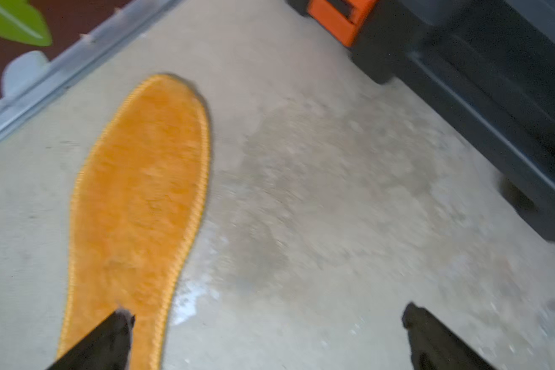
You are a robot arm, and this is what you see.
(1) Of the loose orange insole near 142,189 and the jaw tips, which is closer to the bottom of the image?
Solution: the jaw tips
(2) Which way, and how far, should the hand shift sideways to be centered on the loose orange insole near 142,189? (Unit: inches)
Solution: left by 3.3 in
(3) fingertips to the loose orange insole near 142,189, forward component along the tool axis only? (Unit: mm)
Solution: 92 mm
